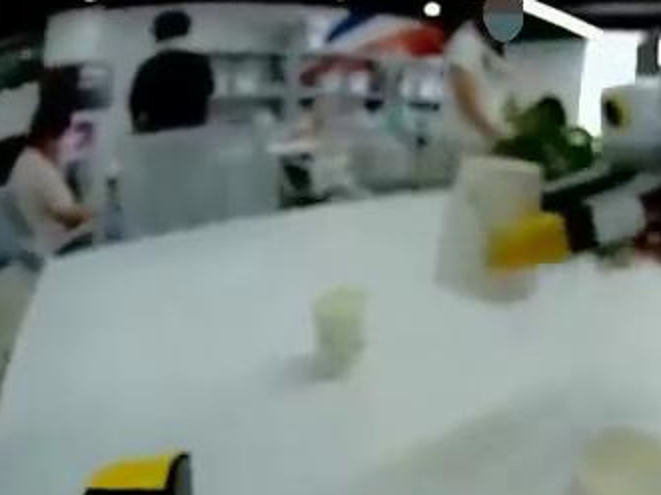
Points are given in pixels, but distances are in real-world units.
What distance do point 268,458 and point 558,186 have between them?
1.106 ft

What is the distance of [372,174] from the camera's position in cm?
295.7

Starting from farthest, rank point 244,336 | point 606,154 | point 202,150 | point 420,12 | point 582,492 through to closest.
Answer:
point 420,12, point 202,150, point 244,336, point 606,154, point 582,492

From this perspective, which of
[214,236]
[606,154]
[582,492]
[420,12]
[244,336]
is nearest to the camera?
[582,492]

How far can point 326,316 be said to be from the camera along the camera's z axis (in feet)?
1.495

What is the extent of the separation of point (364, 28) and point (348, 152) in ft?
11.319

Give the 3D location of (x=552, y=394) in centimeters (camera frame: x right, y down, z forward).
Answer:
(23.8, 16.1, 40.0)

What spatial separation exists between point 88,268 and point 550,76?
664.1 cm

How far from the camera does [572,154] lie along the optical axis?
72.4 cm

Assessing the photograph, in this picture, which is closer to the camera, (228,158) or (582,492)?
(582,492)

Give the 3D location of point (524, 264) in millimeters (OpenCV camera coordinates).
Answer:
(112, 9, 229)

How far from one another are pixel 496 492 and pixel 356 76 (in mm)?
5730

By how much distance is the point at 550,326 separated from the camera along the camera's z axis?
0.539 meters

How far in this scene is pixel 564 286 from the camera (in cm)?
66.6

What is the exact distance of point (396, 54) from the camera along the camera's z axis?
5607 millimetres

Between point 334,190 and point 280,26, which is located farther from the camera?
point 280,26

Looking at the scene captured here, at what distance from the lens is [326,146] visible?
9.370 ft

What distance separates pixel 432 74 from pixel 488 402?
594.5cm

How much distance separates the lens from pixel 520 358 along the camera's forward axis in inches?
18.60

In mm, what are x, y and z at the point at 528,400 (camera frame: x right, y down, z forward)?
(206, 163, 396)

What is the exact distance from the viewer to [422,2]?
5.497 meters

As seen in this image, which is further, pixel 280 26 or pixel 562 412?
pixel 280 26

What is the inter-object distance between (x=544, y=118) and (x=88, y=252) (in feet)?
3.704
